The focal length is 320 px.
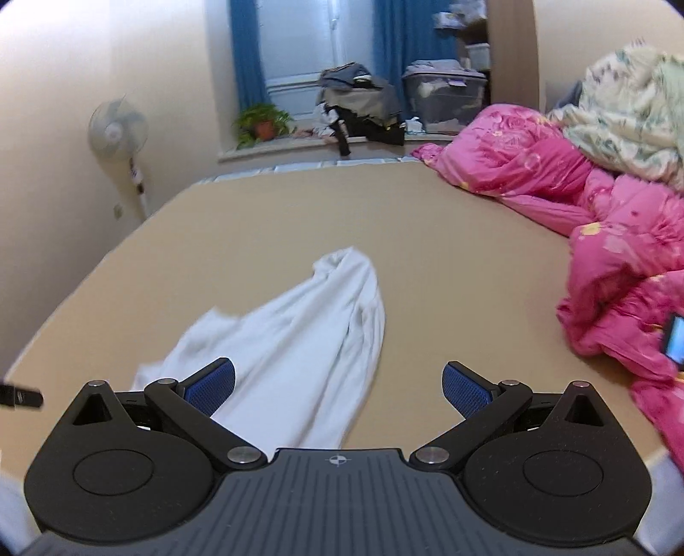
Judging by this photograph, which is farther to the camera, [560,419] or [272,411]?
[272,411]

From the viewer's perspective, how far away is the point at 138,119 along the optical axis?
59.69 inches

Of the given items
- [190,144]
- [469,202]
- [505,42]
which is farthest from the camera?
[190,144]

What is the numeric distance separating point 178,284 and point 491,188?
3.275 feet

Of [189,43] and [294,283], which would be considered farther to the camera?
[189,43]

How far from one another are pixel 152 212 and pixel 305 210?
5.492 feet

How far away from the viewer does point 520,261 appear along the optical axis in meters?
0.657

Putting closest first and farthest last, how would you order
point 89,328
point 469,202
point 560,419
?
point 560,419 < point 89,328 < point 469,202

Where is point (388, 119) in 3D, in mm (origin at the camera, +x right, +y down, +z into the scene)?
(338, -1218, 2085)

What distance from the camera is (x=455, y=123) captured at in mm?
1920

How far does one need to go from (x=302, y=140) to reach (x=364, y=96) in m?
0.553

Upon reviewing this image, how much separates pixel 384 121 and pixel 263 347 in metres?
2.069

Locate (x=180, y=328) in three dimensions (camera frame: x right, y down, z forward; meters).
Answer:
(-0.307, 0.079, 0.547)

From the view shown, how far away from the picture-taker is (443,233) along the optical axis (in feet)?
2.602

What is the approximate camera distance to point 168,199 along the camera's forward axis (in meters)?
2.040

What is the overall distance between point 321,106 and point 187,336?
2.034 meters

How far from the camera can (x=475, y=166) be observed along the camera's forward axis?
1.020m

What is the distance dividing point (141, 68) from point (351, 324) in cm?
237.3

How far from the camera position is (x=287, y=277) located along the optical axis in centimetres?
66.7

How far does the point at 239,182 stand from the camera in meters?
1.431

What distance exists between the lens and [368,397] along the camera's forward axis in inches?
15.69

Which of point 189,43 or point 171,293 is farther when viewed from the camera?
point 189,43

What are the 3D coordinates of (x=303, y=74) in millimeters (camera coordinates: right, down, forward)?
(-330, -1788, 2257)
